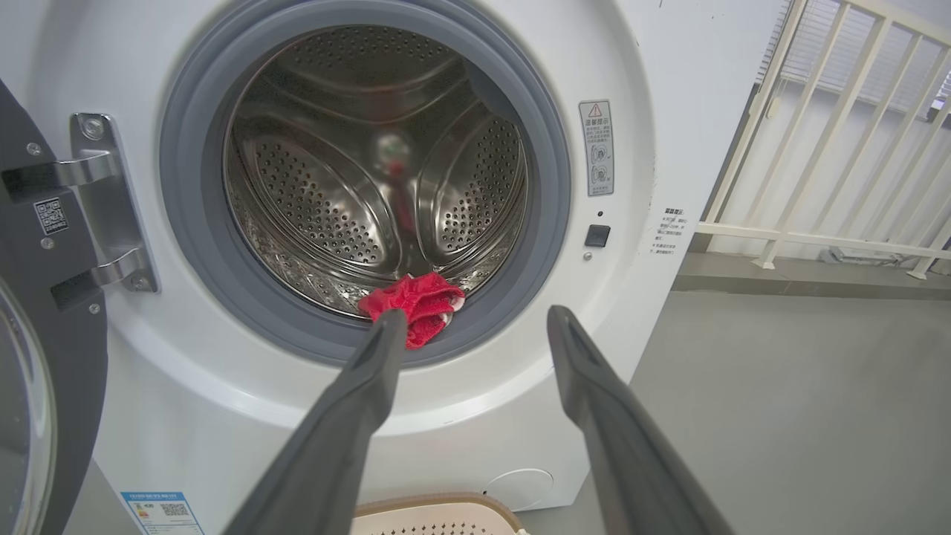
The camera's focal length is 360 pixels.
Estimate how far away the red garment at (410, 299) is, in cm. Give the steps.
Actual size ≈ 7.1 cm
Endpoints: (392, 284), (443, 326)
Size in the image = √((443 - 392)² + (326 - 284)²) = 66 px
Distance = focal length · actual size / size in the image = 360 · 7.1 / 66 = 38.7 cm
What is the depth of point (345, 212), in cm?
61.1
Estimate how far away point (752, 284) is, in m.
1.315
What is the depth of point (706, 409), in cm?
77.4
